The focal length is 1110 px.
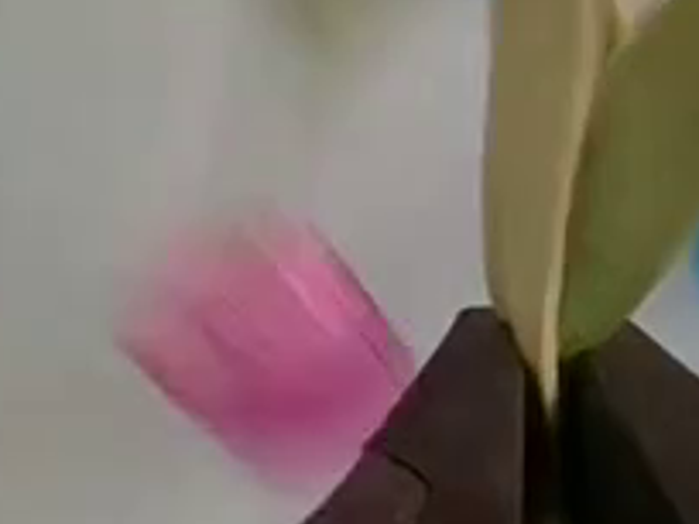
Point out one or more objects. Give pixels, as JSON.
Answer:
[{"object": "green stem", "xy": [525, 203]}]

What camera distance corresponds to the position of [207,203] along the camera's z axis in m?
0.428

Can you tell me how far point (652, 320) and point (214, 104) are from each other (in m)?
0.204

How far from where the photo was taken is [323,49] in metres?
0.448

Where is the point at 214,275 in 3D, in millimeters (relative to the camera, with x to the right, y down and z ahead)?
(-36, 3, 312)

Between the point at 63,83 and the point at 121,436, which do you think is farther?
the point at 63,83

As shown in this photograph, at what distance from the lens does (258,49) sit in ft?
1.515

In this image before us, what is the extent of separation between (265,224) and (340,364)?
10.3 centimetres

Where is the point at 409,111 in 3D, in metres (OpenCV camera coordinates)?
(0.024, -0.057, 0.418)

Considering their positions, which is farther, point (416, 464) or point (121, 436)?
point (121, 436)

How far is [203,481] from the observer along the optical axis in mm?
370

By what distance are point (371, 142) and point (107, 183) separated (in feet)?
0.362

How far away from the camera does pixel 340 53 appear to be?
1.459 ft

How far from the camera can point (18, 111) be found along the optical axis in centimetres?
49.1

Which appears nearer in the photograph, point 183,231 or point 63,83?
point 183,231

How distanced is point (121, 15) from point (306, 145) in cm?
13.1

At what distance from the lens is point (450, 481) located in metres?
0.071

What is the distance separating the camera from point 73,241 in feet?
1.449
